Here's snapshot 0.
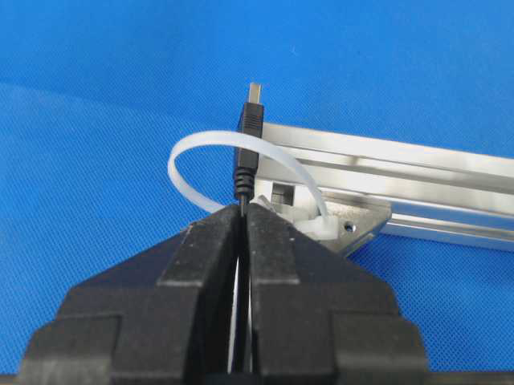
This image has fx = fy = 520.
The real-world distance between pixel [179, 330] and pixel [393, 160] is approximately 15.8 cm.
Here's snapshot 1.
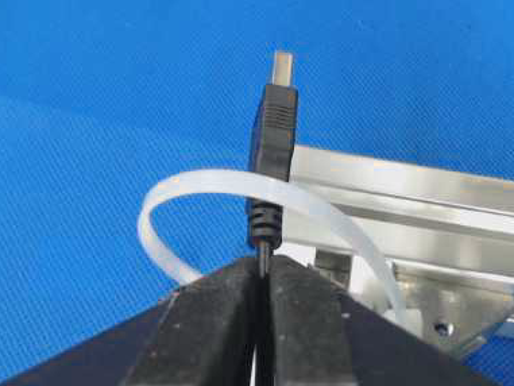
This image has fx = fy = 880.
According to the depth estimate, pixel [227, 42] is 27.2 cm from the camera.
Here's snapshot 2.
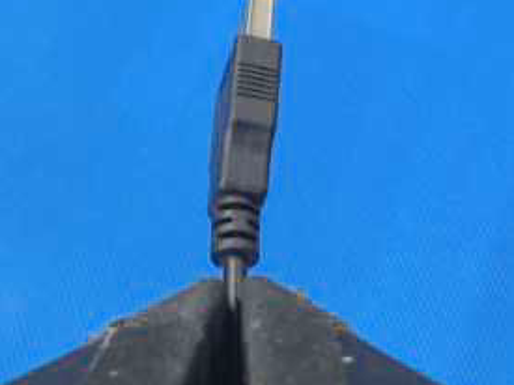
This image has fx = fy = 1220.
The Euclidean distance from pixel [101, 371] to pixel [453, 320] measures 17.5 cm.
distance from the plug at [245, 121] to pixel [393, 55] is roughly 15.0 cm
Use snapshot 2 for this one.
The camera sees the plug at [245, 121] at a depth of 16.8 cm.
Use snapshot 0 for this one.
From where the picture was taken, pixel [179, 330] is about 7.0 cm away.
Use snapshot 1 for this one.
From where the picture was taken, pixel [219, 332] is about 10.5 cm away.
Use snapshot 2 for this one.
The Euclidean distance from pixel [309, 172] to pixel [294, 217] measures 1.3 cm.
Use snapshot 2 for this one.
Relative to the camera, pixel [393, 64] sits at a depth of 31.0 cm.
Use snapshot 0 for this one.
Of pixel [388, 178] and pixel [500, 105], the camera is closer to pixel [388, 178].
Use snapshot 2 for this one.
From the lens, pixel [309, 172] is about 29.1 cm away.
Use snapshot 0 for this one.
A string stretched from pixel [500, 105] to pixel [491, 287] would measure 10.4 cm.
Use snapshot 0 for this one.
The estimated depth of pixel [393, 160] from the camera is 20.9 cm.
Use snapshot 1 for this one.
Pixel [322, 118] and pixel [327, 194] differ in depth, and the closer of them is pixel [327, 194].
